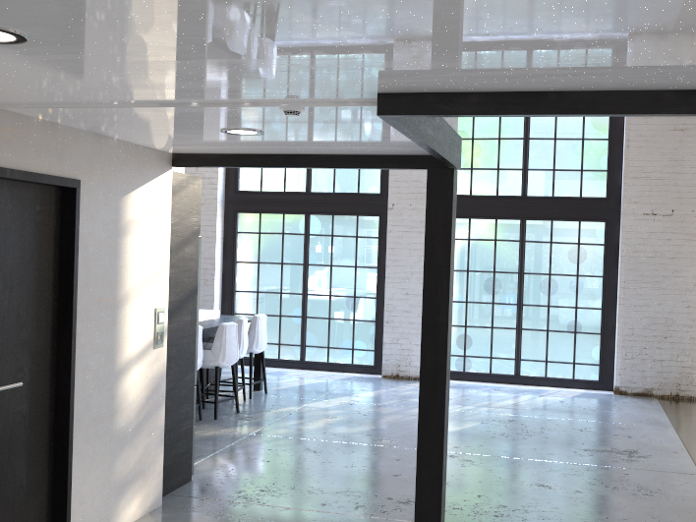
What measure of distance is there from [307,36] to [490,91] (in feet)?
3.09

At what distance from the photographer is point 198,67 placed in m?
2.90

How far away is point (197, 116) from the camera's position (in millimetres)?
4000

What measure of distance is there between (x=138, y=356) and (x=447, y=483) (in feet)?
8.38

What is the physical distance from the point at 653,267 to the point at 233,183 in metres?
5.87

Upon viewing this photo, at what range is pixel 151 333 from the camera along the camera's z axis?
17.9 ft

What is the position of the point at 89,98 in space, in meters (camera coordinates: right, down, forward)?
(-1.07, -0.67, 3.62)

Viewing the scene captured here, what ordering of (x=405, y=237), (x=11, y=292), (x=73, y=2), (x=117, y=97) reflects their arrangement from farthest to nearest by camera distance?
(x=405, y=237) > (x=11, y=292) > (x=117, y=97) > (x=73, y=2)

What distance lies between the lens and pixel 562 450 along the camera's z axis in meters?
7.66

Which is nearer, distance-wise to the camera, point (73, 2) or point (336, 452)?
point (73, 2)

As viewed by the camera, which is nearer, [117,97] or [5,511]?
[117,97]

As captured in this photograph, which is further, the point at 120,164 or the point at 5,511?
the point at 120,164

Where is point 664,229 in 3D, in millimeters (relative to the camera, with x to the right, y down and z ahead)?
(3951, -393, 10859)

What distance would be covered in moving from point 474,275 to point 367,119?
809 centimetres

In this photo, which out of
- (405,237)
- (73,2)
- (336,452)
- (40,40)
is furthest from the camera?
(405,237)

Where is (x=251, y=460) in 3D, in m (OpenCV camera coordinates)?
(-0.77, 1.59, 6.94)

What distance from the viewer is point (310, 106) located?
3514 mm

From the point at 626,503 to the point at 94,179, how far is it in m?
4.16

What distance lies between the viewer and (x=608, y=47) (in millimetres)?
2425

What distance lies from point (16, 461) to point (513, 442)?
16.0 feet

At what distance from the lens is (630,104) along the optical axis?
3014 millimetres

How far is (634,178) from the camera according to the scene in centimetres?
1095

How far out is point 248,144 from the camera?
16.4 feet
